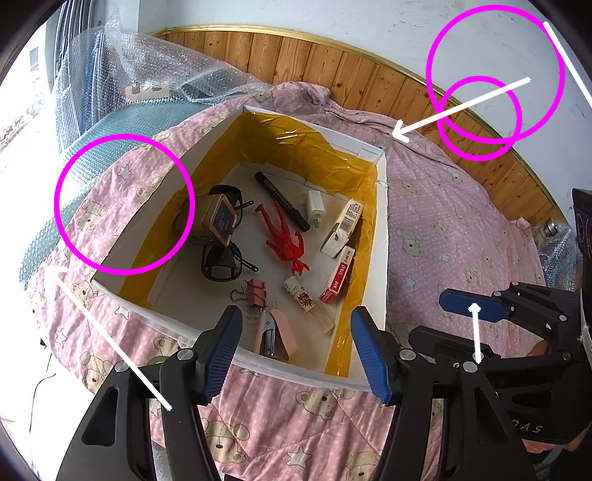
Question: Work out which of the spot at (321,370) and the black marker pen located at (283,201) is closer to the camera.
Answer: spot at (321,370)

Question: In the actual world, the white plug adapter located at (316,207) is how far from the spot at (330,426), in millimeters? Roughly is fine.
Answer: 292

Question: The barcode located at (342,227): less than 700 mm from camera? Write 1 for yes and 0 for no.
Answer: 1

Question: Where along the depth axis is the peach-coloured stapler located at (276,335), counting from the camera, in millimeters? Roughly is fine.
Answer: 234

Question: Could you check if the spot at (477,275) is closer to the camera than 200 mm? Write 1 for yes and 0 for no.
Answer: 0

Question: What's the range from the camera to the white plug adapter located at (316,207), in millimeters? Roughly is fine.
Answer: 326

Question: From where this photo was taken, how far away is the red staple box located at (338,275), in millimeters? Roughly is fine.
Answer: 265

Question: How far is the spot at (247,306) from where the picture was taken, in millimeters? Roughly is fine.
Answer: 260

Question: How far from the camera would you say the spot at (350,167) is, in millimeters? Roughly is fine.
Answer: 331

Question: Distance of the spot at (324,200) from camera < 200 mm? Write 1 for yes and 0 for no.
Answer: 0

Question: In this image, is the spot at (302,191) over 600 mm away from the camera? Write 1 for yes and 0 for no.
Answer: 0

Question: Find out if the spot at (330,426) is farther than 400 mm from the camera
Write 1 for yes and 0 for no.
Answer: 0

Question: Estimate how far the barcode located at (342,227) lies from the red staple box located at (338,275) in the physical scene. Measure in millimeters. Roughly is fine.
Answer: 63

